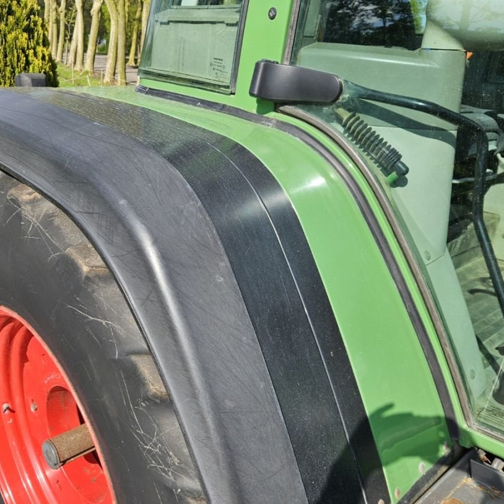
what depth is the green body panel at x=347, y=290 at
1.56 m.
